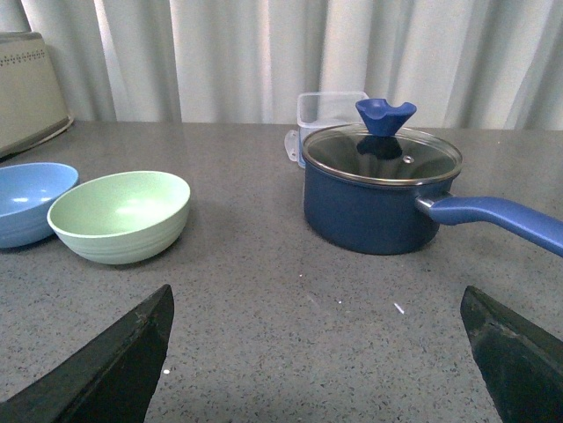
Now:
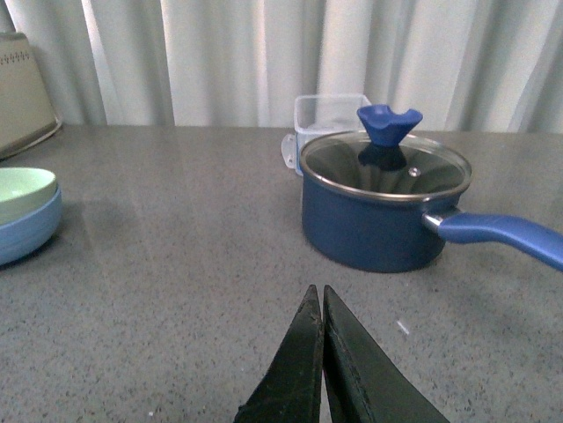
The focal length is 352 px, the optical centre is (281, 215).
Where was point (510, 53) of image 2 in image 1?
[506, 52]
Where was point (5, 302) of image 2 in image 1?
[30, 278]
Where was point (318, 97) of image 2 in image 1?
[320, 94]
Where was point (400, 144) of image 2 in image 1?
[396, 135]
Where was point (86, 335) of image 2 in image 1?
[105, 306]
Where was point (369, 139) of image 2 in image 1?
[367, 131]
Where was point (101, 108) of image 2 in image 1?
[111, 106]
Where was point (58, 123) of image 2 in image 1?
[70, 120]
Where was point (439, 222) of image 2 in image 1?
[431, 204]
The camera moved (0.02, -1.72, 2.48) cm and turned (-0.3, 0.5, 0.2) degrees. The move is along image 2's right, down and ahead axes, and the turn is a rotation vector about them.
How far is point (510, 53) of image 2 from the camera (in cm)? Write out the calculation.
Match in image 1: (506, 52)
Lens distortion: small
With the camera's turn undone = (506, 52) rotated by (0.3, -0.5, -0.2) degrees = (502, 50)
Disparity in x = 502 − 510 = -8 px, too small to triangulate
Depth ≈ 66.2 cm
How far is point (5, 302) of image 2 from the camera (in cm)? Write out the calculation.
Match in image 1: (30, 278)
Lens distortion: small
With the camera's turn undone = (30, 278) rotated by (0.3, -0.5, -0.2) degrees = (26, 277)
Disparity in y = 277 − 302 = -25 px
Pixels from centre = 277 − 215 = 62 px
Depth = (focal length × move down − pixels from centre × move ahead) / disparity = (352 × (-1.72) − 62 × 2.48) / (-25) = (-605.44 − 153.76) / (-25) = -759.2 / (-25) = 30.4 cm
